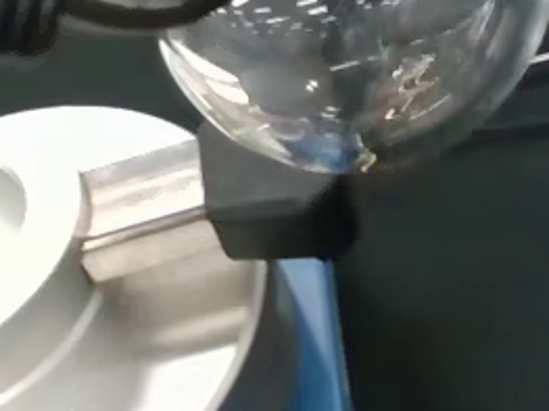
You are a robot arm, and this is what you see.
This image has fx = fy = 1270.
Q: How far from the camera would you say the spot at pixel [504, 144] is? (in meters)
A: 0.422 m or so.
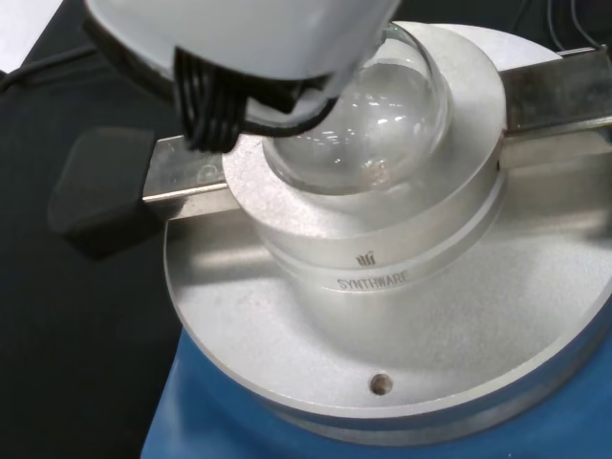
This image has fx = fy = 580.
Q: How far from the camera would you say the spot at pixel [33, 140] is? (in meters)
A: 0.413 m or so.
